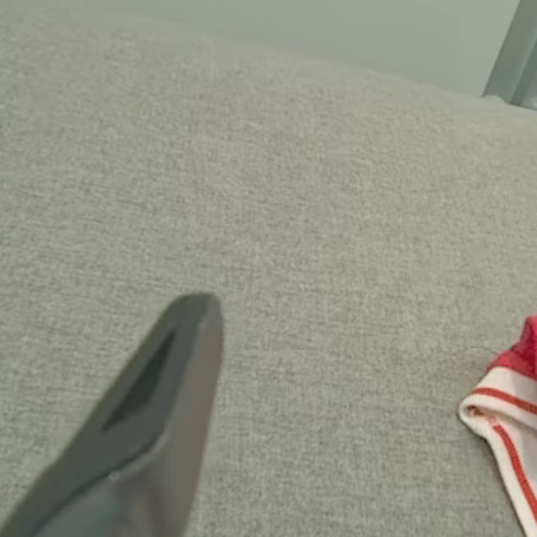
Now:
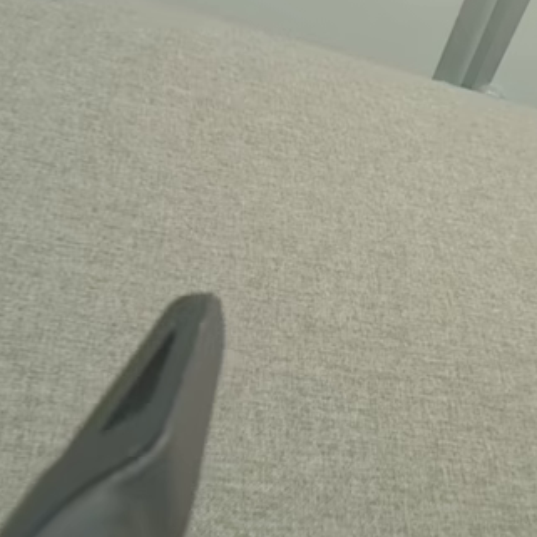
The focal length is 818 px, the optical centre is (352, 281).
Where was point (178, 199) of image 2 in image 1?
[262, 235]
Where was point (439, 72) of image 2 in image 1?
[488, 89]
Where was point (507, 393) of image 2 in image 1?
out of view
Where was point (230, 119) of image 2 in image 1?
[304, 152]
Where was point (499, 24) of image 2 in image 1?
out of view
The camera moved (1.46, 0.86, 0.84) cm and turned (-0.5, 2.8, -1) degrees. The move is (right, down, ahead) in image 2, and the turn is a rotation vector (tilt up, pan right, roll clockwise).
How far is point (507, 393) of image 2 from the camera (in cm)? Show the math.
Match in image 1: out of view, so can't triangulate
Depth: about 26.4 cm
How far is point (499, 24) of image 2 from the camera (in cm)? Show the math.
Match in image 1: out of view, so can't triangulate
Depth: about 76.8 cm
